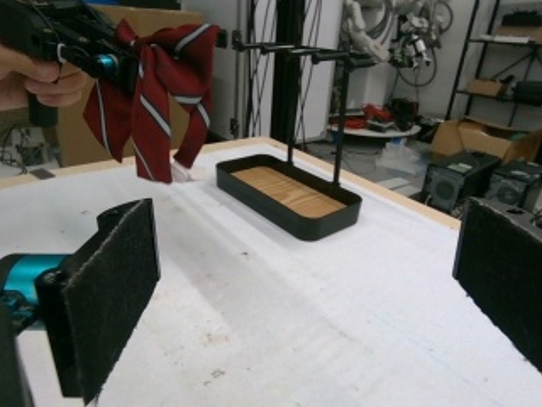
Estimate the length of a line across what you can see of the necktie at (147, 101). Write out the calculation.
Actual size ≈ 9.4 cm
Opposite edges: (141, 176), (154, 35)
Apparent size = √((154 − 141)² + (176 − 35)²) = 142 px
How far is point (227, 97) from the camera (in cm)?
229.0
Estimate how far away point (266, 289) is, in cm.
33.0
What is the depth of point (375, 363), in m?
0.263
